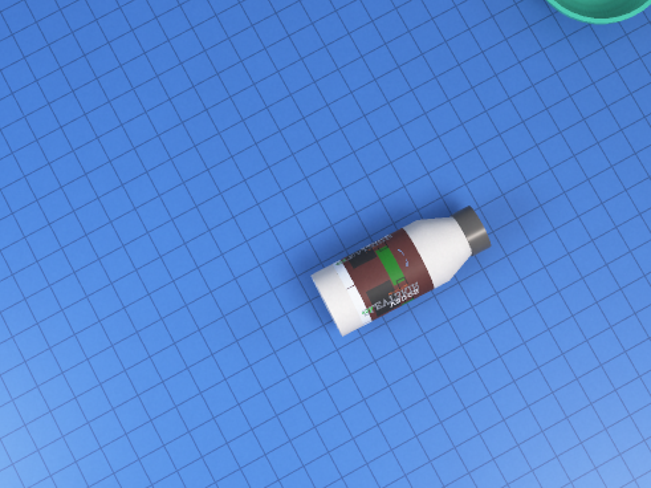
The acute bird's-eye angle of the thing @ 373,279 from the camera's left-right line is 27 deg.
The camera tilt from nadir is 6 deg.
